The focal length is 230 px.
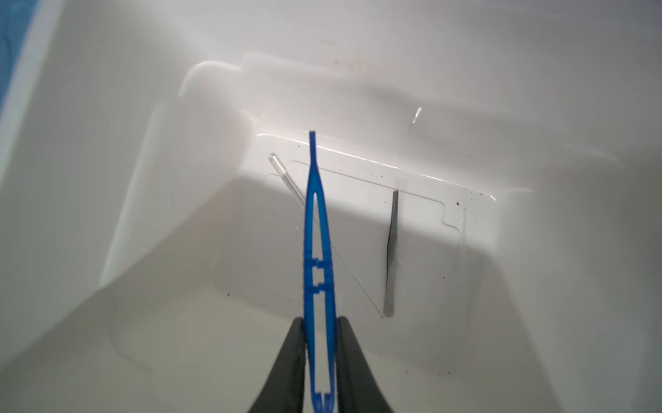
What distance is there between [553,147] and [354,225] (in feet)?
0.53

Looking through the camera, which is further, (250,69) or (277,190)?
(277,190)

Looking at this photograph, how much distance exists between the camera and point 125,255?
159 millimetres

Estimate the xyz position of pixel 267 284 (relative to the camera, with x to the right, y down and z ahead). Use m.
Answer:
(-0.059, 0.089, 0.256)

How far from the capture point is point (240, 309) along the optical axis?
25.6 cm

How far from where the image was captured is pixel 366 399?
0.186 feet

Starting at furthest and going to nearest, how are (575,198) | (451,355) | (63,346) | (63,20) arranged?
(451,355) → (575,198) → (63,346) → (63,20)

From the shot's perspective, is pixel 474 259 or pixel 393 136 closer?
pixel 393 136

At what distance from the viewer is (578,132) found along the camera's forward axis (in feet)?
0.41

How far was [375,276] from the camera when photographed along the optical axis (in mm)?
244

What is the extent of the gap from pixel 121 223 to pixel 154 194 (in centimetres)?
2.7

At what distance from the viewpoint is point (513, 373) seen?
0.17 meters

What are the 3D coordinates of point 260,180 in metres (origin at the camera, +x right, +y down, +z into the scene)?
(-0.070, -0.020, 0.267)

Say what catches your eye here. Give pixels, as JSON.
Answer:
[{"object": "thin clear rod", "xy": [286, 176]}, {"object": "dark blue forceps", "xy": [317, 250]}]

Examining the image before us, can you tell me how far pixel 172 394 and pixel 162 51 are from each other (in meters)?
0.20

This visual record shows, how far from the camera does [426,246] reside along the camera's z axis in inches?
9.37

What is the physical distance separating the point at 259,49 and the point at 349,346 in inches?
6.00

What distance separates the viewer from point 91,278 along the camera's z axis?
14.3 cm
